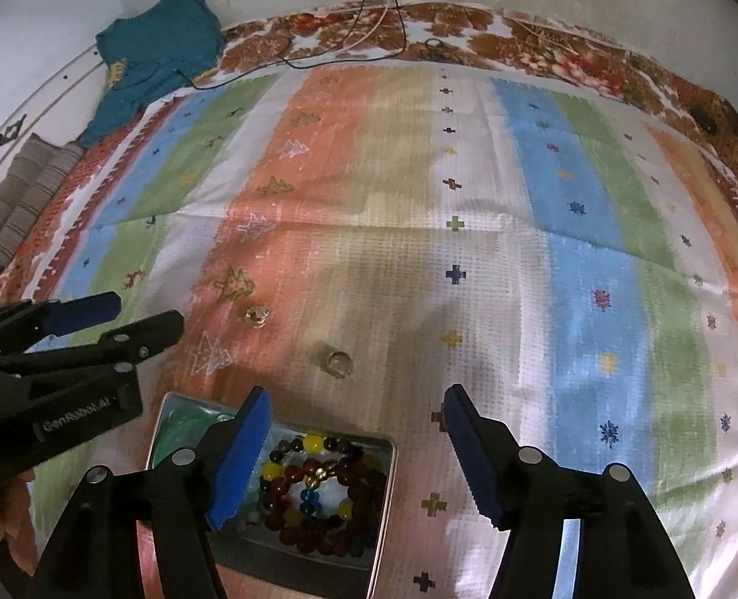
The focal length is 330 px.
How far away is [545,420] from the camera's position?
198 millimetres

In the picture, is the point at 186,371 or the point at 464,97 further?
the point at 464,97

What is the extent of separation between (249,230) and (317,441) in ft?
0.69

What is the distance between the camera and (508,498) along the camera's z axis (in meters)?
0.07

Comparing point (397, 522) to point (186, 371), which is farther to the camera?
point (186, 371)

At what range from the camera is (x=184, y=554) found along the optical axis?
0.04 metres

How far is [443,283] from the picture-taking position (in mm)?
258

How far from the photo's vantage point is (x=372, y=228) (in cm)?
29.2

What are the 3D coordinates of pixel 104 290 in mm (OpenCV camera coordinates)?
(-309, -15, 289)

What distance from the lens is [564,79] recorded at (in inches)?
18.52

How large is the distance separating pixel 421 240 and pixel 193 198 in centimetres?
27.4

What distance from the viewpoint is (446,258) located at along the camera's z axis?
0.27m

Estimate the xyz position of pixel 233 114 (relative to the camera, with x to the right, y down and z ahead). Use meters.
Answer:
(-0.219, -0.305, 0.438)

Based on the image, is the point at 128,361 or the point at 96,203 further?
the point at 96,203

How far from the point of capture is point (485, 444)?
8.3 cm

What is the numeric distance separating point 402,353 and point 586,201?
275mm

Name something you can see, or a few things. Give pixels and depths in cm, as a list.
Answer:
- striped cloth (495, 243): 26.8 cm

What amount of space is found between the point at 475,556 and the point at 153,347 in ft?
0.71
